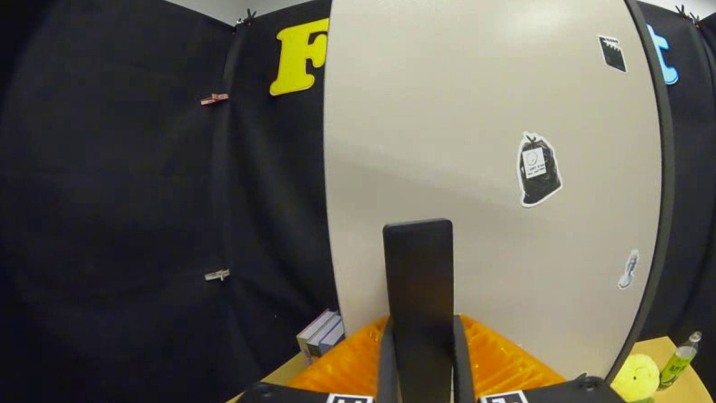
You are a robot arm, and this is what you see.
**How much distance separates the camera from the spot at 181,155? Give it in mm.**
About 867 mm.

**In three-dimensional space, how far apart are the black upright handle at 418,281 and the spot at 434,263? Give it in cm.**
Somewhere around 1.3 cm.

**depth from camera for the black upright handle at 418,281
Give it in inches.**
Close to 5.3 in.

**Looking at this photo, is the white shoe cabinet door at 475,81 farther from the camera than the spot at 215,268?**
no

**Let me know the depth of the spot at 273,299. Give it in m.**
Looks like 0.940 m.

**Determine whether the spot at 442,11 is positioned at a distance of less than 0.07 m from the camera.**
no

